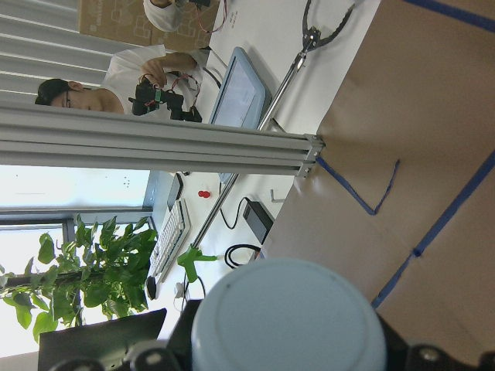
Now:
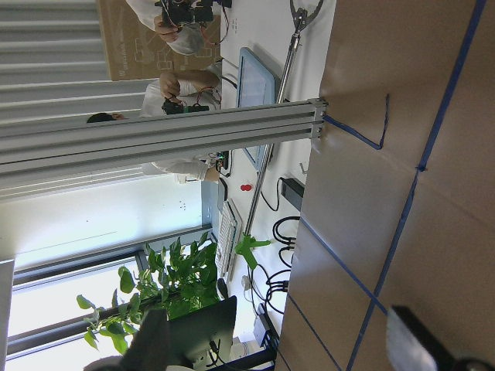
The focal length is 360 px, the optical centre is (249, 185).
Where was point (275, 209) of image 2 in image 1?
[231, 227]
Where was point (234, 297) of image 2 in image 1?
[164, 310]
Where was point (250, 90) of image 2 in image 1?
[235, 95]
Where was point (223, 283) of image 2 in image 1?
[154, 282]
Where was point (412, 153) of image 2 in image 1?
[410, 233]
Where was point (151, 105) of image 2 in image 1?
[118, 77]
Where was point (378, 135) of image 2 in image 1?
[375, 200]
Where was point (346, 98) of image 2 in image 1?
[348, 147]
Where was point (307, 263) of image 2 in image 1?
hidden
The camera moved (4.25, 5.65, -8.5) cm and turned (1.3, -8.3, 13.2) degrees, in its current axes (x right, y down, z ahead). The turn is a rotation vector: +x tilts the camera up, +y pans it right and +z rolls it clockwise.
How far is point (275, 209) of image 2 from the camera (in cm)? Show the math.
In image 1: (231, 227)
Lens distortion: small
Without the rotation = (231, 227) rotated by (-1.3, 8.3, -13.2) degrees = (294, 232)
Parallax in y = 232 − 209 = 23 px
Pixels from centre = 232 − 185 = 47 px
Depth = (focal length × move down − pixels from centre × move ahead) ÷ parallax = (360 × 5.65 − 47 × (-8.5)) ÷ 23 = (2034 − (-399.5)) ÷ 23 = 2433.5 ÷ 23 = 105.8 cm
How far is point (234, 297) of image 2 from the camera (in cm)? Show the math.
In image 1: (164, 310)
Lens distortion: small
Without the rotation = (164, 310) rotated by (-1.3, 8.3, -13.2) degrees = (248, 327)
Parallax in y = 327 − 297 = 30 px
Pixels from centre = 327 − 185 = 142 px
Depth = (focal length × move down − pixels from centre × move ahead) ÷ parallax = (360 × 5.65 − 142 × (-8.5)) ÷ 30 = (2034 − (-1207)) ÷ 30 = 3241 ÷ 30 = 108.0 cm
